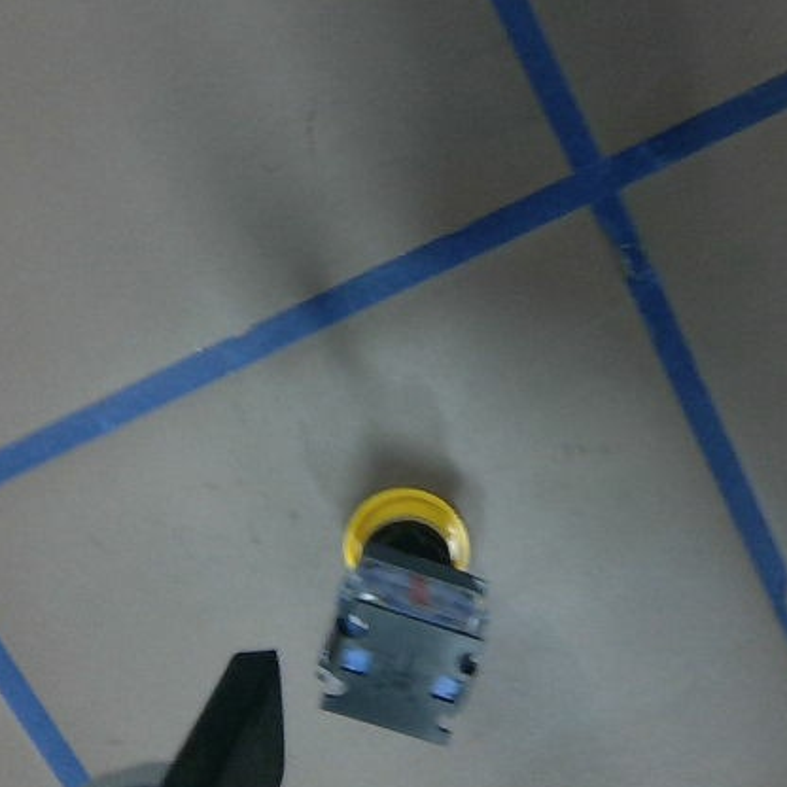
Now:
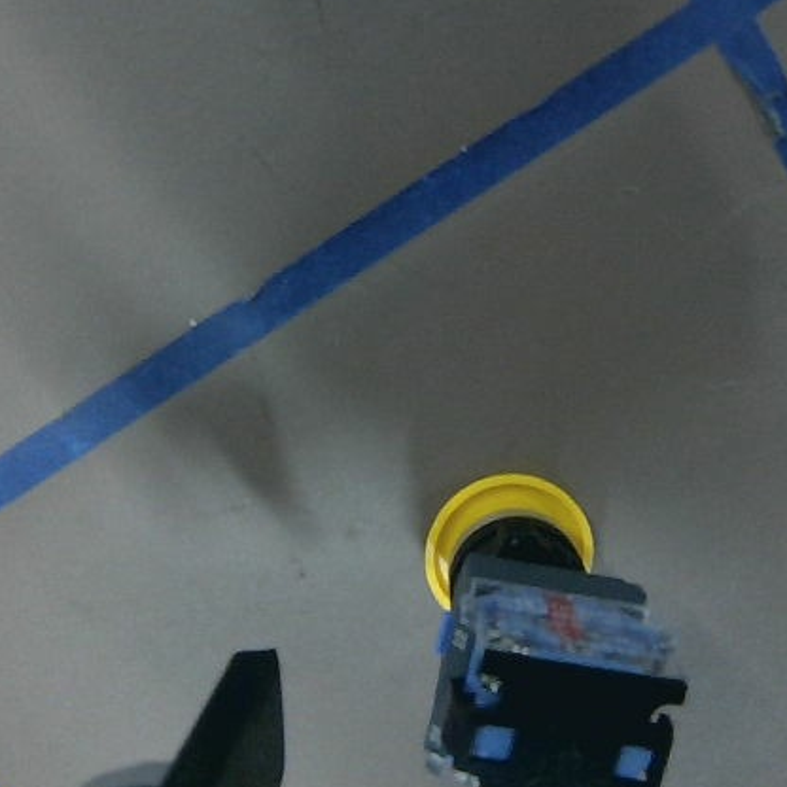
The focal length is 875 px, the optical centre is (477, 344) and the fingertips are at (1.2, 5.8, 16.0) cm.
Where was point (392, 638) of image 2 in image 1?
[319, 599]
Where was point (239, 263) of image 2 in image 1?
[235, 312]
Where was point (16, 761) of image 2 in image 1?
[36, 648]
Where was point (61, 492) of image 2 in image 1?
[91, 456]
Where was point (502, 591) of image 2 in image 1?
[381, 567]
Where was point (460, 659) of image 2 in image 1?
[345, 606]
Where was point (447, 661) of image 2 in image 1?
[337, 606]
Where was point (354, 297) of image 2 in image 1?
[314, 346]
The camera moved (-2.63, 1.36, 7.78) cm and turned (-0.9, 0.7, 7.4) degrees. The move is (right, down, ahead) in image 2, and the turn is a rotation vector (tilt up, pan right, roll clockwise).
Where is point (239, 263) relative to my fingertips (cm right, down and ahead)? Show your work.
Same point in image 1: (235, 312)
Lens distortion: small
With the camera's turn undone = (235, 312) rotated by (0.9, -0.7, -7.4) degrees = (220, 330)
Shift in y = 330 − 263 = 67 px
Pixels from centre = 330 − 344 = -14 px
Depth = (focal length × move down − pixels from centre × move ahead) ÷ shift = (875 × 1.36 − (-14) × 7.78) ÷ 67 = (1190 − (-108.92)) ÷ 67 = 1298.92 ÷ 67 = 19.4 cm
Right of the camera = (x − centre x) × depth ÷ focal length = (239 − 477) × 19.4 ÷ 875 = -5.3 cm
Down from the camera = (y − centre y) × depth ÷ focal length = (263 − 344) × 19.4 ÷ 875 = -1.8 cm
Offset = (right, down, depth) − fingertips = (-5.3, -1.8, 19.4) − (1.2, 5.8, 16.0) = (-6.5, -7.6, 3.4) cm
Between the fingers? no
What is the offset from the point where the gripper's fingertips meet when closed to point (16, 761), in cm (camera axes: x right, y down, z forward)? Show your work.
Same point in image 1: (36, 648)
Lens distortion: small
With the camera's turn undone = (36, 648) rotated by (0.9, -0.7, -7.4) degrees = (67, 689)
Shift in y = 689 − 761 = -72 px
Pixels from centre = 689 − 344 = 345 px
Depth = (focal length × move down − pixels from centre × move ahead) ÷ shift = (875 × 1.36 − 345 × 7.78) ÷ (-72) = (1190 − 2684.1) ÷ (-72) = -1494.1 ÷ (-72) = 20.8 cm
Right of the camera = (x − centre x) × depth ÷ focal length = (16 − 477) × 20.8 ÷ 875 = -11.0 cm
Down from the camera = (y − centre y) × depth ÷ focal length = (761 − 344) × 20.8 ÷ 875 = 9.9 cm
Offset = (right, down, depth) − fingertips = (-11.0, 9.9, 20.8) − (1.2, 5.8, 16.0) = (-12.2, 4.1, 4.8) cm
Between the fingers? no
